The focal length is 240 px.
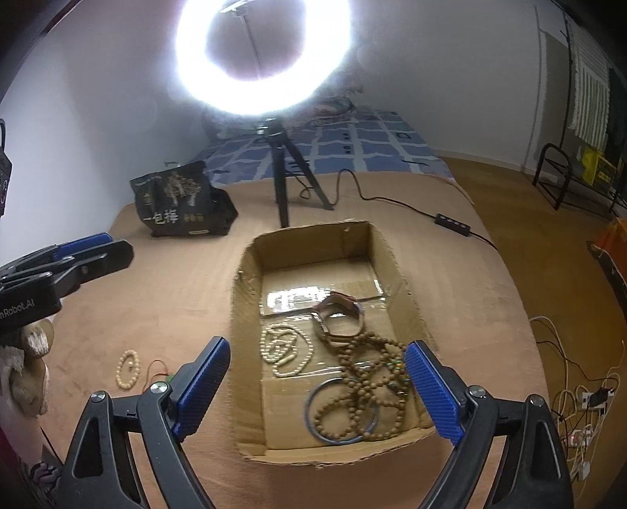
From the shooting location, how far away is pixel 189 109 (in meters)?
0.836

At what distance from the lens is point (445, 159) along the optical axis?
4.555 ft

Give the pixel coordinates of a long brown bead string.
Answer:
[372, 376]

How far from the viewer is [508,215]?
3.080 feet

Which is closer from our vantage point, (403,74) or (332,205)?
(332,205)

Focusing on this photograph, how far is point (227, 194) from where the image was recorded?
427mm

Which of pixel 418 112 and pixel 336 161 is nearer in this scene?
pixel 336 161

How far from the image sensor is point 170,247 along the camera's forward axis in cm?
43.6

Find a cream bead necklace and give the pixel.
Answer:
(286,352)

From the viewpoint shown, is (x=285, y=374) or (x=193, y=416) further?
(x=285, y=374)

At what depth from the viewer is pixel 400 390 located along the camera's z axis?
0.204 m

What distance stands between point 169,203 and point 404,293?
1.500ft

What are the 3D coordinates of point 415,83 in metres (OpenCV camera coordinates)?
(0.629, -1.177, 1.072)

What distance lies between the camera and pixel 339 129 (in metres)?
0.910

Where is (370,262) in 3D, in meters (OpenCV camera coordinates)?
(0.078, -0.013, 0.332)

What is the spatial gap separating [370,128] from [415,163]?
1.458ft

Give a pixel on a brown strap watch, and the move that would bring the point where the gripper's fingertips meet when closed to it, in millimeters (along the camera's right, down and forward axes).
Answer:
[338,314], offset (27, 16, 157)

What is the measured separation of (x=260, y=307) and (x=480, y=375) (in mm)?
286

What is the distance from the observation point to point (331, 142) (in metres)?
0.783

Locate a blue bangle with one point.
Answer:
(314,410)

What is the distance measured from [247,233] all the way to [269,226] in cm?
4.4
